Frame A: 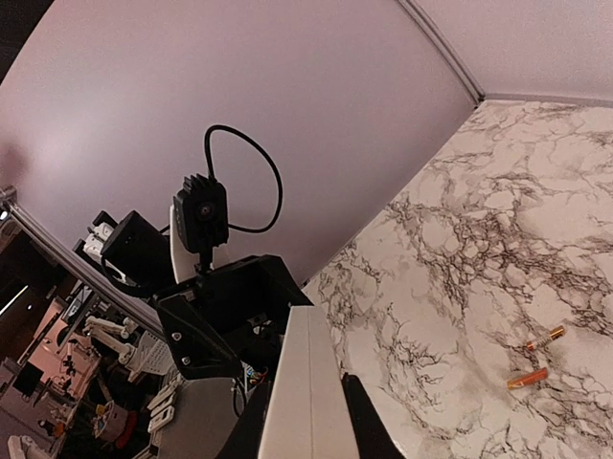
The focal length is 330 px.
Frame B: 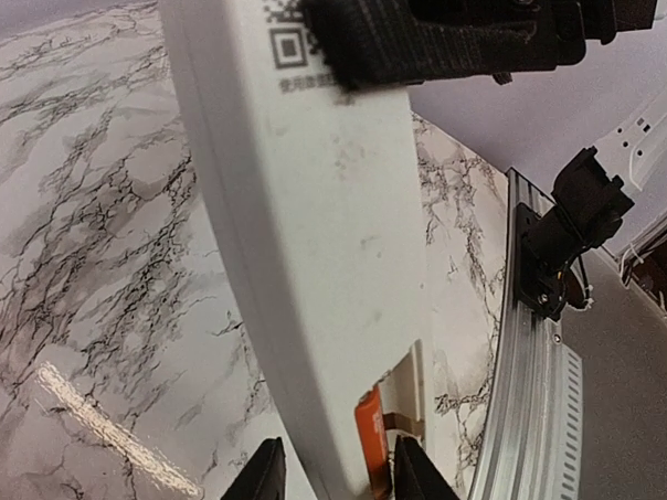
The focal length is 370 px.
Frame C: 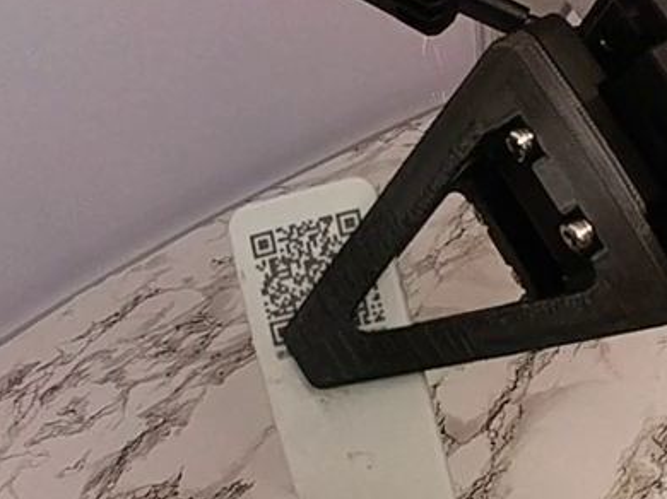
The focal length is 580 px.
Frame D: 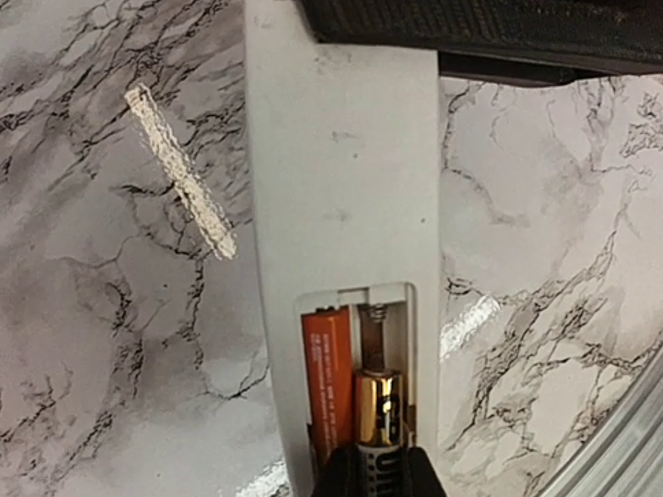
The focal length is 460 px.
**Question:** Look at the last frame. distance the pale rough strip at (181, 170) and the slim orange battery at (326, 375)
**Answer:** 5.2 inches

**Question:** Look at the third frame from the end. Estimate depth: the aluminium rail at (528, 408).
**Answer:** 10.8 inches

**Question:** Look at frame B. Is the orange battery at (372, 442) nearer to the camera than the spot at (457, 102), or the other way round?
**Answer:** the orange battery at (372, 442)

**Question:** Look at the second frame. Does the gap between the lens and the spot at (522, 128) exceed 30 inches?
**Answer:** no

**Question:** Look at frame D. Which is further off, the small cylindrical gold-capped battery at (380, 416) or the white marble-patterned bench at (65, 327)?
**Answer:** the white marble-patterned bench

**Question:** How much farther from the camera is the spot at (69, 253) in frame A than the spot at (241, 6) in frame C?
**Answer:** 4.8 inches

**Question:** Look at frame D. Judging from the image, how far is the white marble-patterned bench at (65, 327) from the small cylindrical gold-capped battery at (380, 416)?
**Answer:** 5.9 inches

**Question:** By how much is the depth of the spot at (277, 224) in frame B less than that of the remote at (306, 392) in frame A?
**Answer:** 1.2 inches

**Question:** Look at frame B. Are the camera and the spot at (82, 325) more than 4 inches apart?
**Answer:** yes

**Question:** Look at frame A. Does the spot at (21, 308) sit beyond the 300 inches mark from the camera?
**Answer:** no

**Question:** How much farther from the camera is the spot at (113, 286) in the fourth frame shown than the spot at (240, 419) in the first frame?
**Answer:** 4.2 inches

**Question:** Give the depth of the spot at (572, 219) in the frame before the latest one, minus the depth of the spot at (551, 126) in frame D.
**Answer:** -5.0 inches

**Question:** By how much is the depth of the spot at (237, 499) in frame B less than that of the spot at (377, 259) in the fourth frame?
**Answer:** 0.9 inches

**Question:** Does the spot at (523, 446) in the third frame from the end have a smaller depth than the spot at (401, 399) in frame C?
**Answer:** no

